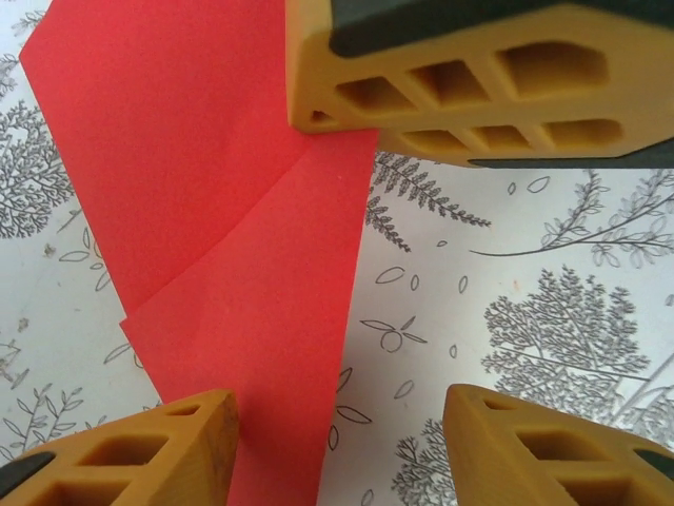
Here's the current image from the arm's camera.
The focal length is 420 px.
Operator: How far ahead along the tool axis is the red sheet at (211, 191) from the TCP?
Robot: To be level with the red sheet at (211, 191), the gripper must still advance 0.035 meters.
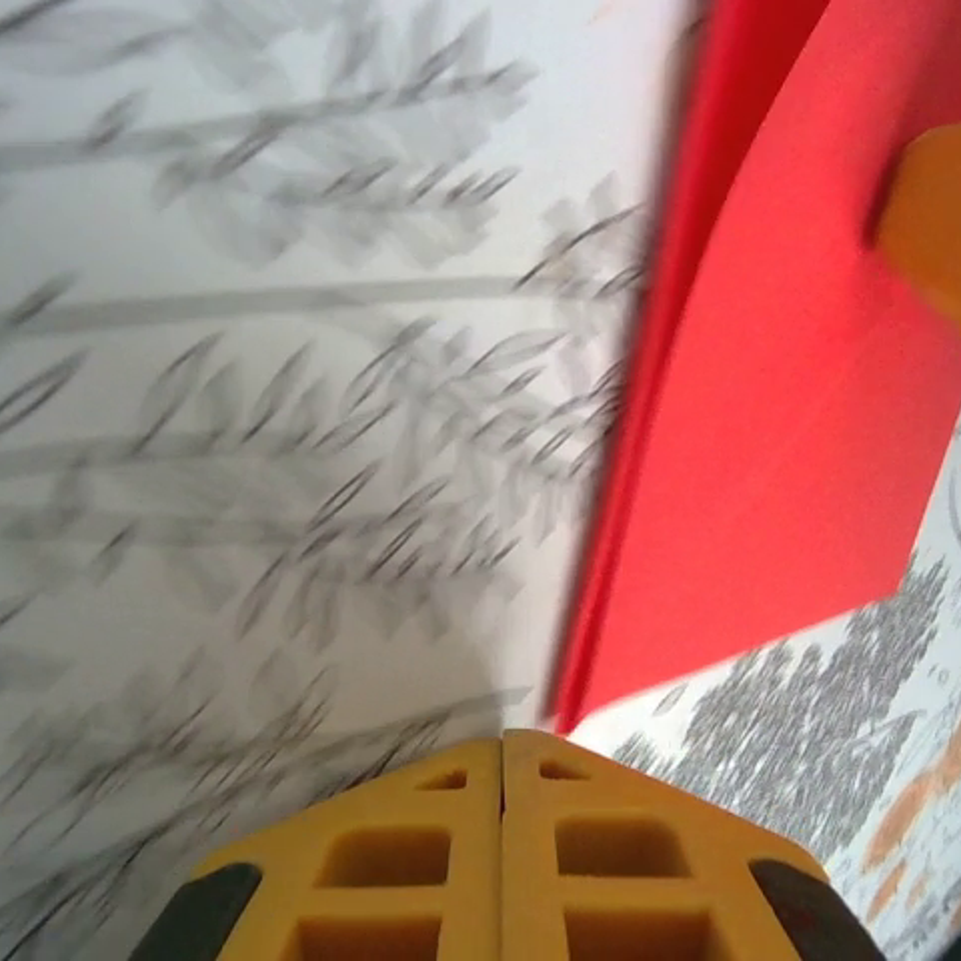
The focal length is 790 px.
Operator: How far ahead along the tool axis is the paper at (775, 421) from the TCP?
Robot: To be level with the paper at (775, 421), the gripper must still advance 0.029 meters.
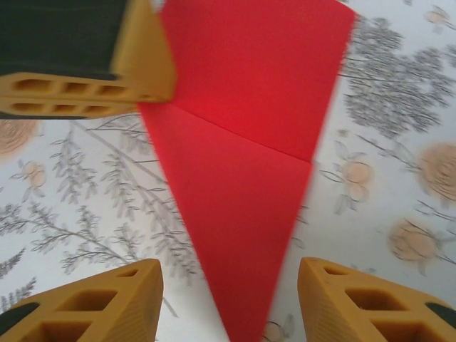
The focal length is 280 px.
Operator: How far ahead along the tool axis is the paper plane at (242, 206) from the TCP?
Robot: To be level with the paper plane at (242, 206), the gripper must still advance 0.047 meters.
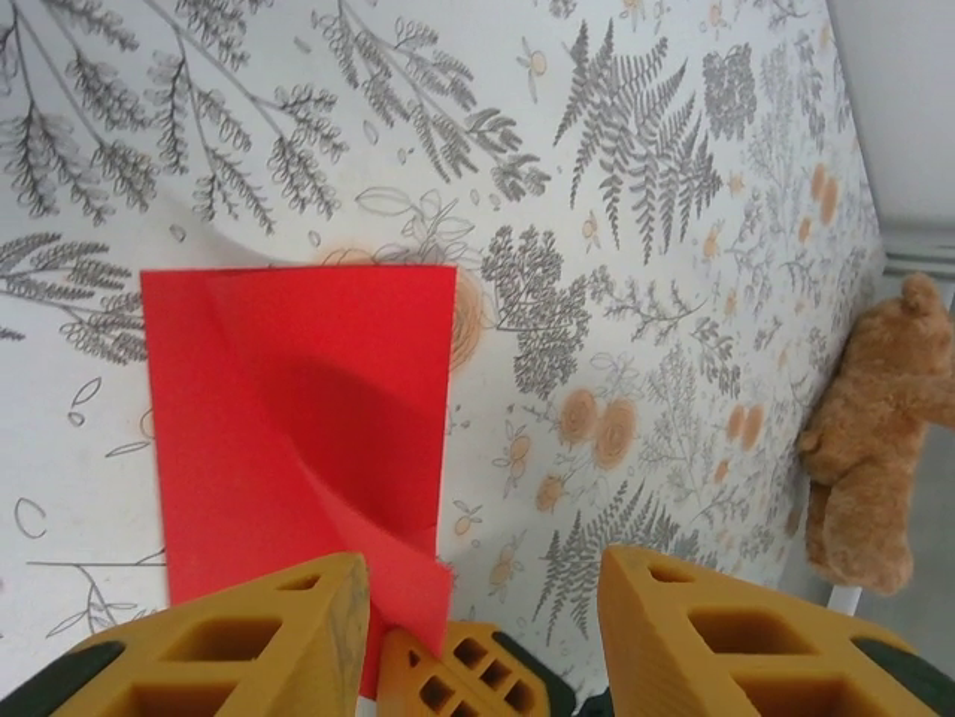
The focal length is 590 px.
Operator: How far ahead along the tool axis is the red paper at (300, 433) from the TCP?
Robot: To be level with the red paper at (300, 433), the gripper must still advance 0.082 meters.
